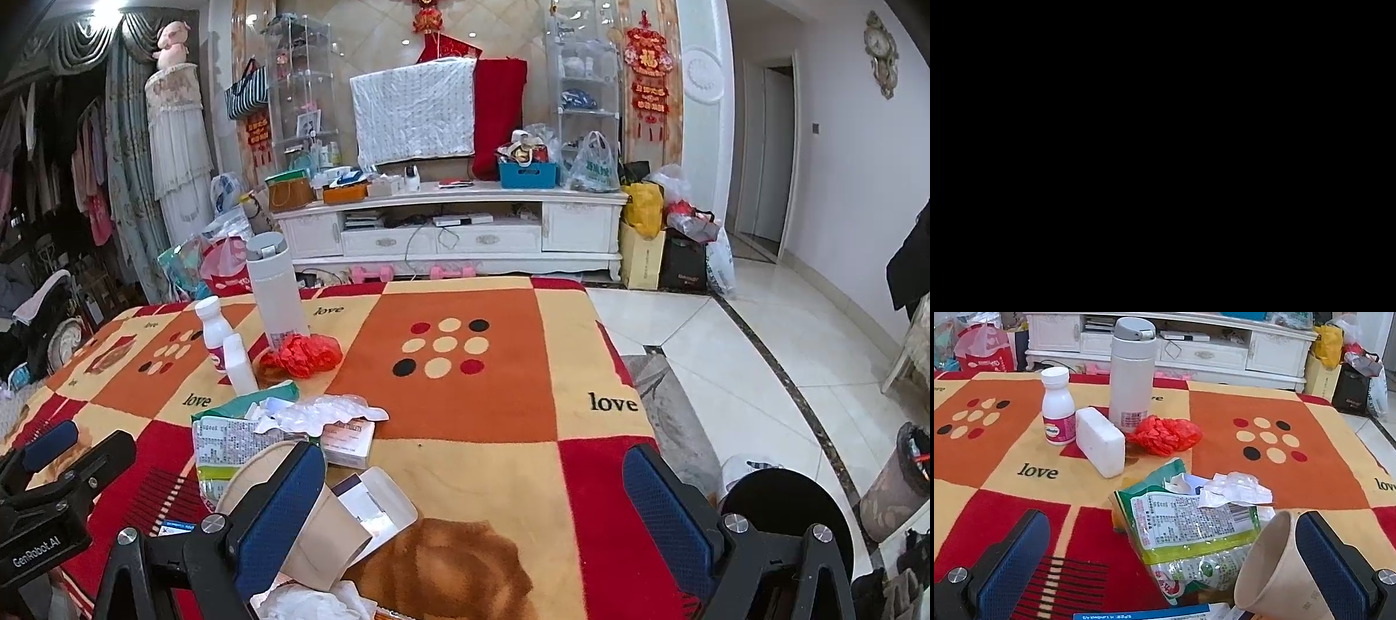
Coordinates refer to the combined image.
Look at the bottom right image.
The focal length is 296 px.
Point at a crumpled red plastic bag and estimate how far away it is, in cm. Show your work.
Pixel: (1165, 435)
Endpoints: (1132, 432), (1199, 441)
Size in the image = sqrt((1199 - 1132)^2 + (441 - 432)^2) = 68 px
Physical size ≈ 9.3 cm
Depth = focal length * physical size / size in the image = 296 * 9.3 / 68 = 40.5 cm
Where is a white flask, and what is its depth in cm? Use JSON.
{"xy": [1132, 377], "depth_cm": 39.8}
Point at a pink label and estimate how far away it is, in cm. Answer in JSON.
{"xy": [1060, 430], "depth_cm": 39.8}
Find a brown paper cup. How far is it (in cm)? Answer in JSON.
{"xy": [1277, 580], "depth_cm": 15.8}
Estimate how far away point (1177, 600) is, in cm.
22.9
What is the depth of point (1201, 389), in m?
0.619
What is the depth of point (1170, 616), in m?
0.197
